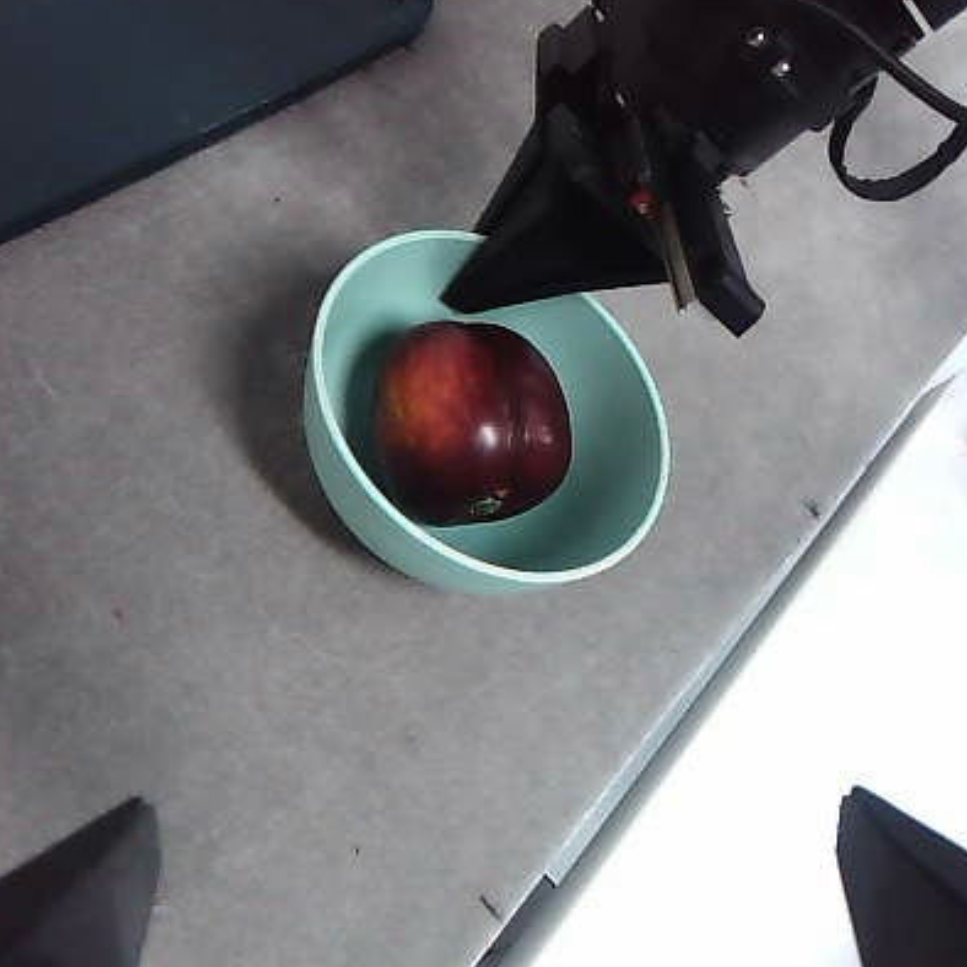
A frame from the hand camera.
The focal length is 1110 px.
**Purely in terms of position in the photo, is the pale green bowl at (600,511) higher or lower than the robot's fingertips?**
higher

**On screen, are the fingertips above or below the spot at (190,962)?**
above

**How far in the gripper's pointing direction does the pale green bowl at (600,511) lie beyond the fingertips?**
238 millimeters

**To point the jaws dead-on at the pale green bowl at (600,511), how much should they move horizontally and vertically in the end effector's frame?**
right: 31 millimeters, down: 42 millimeters

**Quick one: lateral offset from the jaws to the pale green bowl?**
right: 31 millimeters

